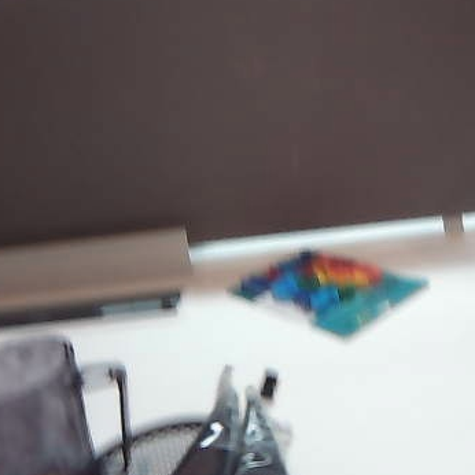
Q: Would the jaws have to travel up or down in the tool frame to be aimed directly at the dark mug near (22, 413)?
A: down
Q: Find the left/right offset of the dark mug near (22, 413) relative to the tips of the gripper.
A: left 14.7 centimeters
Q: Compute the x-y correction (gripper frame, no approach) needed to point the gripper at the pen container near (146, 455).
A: left 9.3 centimeters / down 29.2 centimeters
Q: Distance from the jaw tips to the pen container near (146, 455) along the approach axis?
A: approximately 18.4 centimeters
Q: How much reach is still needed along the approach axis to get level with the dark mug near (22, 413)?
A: approximately 16.0 centimeters
